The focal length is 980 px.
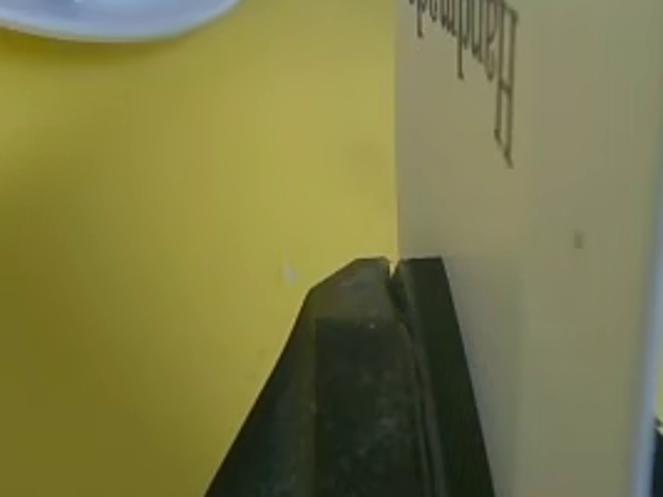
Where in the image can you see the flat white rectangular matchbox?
(547, 185)

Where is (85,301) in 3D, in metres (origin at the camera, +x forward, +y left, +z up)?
(0.135, 0.034, -0.007)

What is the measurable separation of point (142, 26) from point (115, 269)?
4.1 centimetres

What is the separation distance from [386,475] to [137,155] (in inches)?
4.07

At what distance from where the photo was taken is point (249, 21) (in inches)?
7.52

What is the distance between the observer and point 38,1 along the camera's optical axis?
0.142 meters

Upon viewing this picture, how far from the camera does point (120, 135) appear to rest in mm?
156

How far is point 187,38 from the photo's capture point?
0.178m

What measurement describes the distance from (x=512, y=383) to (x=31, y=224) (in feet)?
0.304

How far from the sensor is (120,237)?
14.5 centimetres

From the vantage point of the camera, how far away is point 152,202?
6.03 inches

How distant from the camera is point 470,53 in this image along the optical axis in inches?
2.75

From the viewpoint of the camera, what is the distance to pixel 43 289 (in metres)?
0.132

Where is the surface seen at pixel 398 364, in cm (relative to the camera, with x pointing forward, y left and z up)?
(7.1, -0.5, -0.8)
